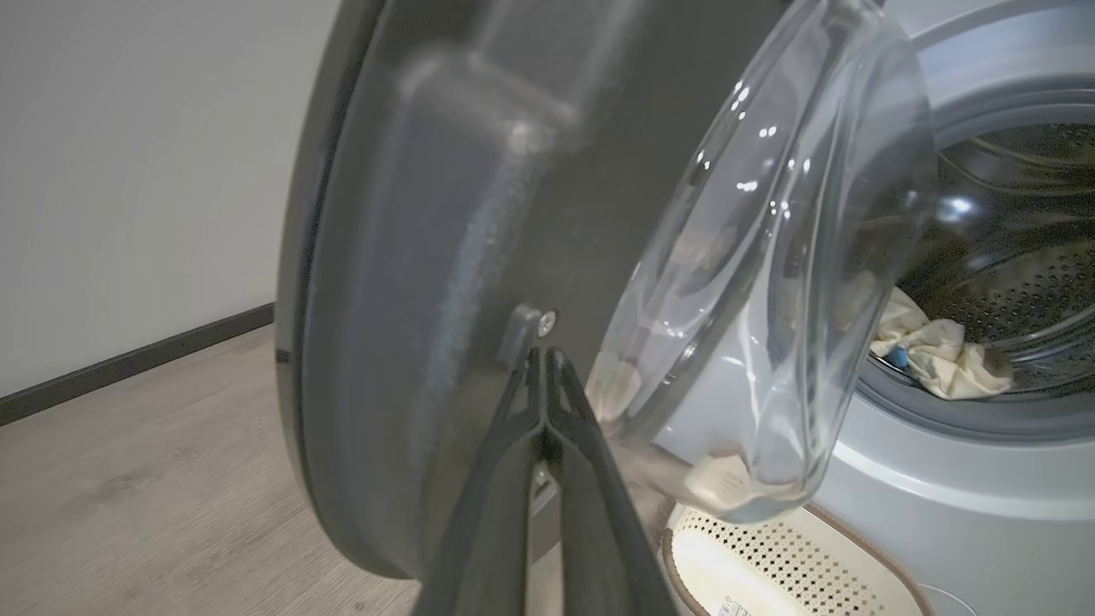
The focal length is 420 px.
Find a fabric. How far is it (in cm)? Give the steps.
Location: (948, 369)
Edge pixels: (921, 383), (961, 324)
Size in the image = √((961 − 921)² + (383 − 324)²) = 71 px
Physical size ≈ 8.0 cm
Distance from the camera = focal length × physical size ÷ size in the image = 420 × 8.0 ÷ 71 = 47.3 cm
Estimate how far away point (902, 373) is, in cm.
46.9
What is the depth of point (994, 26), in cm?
28.4
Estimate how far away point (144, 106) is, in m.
0.563
